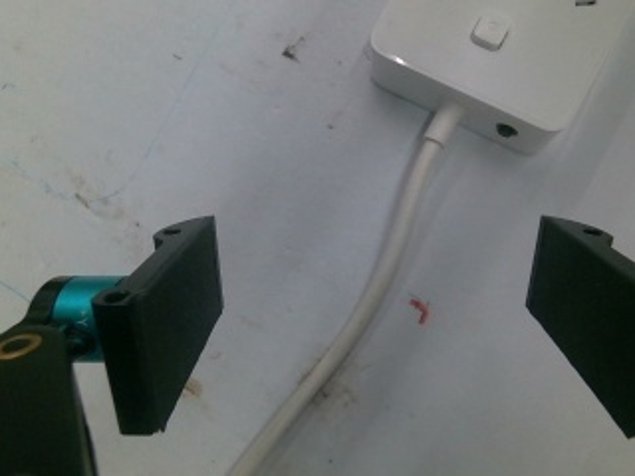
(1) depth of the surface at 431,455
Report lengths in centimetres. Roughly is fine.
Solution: Approx. 18 centimetres.
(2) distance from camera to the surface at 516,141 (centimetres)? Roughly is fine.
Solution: Approx. 18 centimetres.
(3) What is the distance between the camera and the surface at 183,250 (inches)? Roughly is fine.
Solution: Approx. 4 inches.
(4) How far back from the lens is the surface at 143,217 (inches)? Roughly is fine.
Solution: Approx. 8 inches.
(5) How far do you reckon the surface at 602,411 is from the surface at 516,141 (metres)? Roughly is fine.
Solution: Approx. 0.12 metres.
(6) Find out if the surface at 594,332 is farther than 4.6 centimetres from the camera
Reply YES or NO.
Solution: YES.
